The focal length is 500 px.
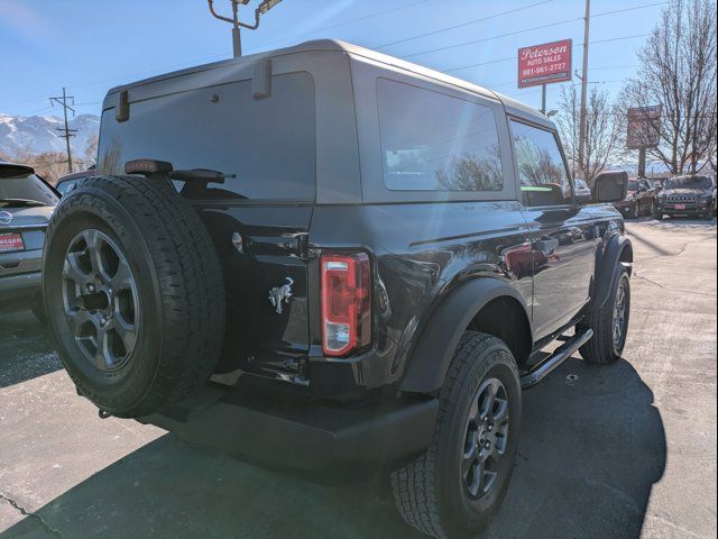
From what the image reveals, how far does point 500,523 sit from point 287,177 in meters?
1.86

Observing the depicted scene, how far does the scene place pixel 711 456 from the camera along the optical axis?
9.01 feet

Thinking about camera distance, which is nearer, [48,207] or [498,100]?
[498,100]

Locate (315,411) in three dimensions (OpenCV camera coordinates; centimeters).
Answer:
(-15, 51, 180)

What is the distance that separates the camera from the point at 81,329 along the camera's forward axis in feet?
7.20

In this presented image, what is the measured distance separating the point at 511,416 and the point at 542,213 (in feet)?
4.18

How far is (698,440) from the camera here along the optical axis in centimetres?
303

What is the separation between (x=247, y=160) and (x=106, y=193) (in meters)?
0.55

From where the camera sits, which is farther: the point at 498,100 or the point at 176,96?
the point at 498,100

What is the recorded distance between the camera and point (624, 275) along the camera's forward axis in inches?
175

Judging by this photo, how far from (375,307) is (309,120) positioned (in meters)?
0.75

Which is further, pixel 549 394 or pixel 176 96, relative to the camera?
pixel 549 394

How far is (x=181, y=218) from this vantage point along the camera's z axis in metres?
1.89

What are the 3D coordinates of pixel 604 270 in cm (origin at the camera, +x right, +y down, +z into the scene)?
(197, 0, 406)

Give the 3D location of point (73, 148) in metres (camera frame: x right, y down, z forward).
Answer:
(-38.71, -16.35, 68.38)

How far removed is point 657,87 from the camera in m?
25.8

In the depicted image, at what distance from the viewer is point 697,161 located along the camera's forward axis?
26.9 m

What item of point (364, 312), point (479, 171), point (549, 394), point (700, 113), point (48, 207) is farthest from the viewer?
point (700, 113)

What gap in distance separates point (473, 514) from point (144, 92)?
2573 mm

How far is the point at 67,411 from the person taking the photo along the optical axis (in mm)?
3633

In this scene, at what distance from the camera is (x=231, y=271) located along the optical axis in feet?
6.62

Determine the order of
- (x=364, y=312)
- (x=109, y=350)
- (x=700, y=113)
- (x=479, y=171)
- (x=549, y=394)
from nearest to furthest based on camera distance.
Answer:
(x=364, y=312) < (x=109, y=350) < (x=479, y=171) < (x=549, y=394) < (x=700, y=113)

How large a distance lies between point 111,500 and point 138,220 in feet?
5.36
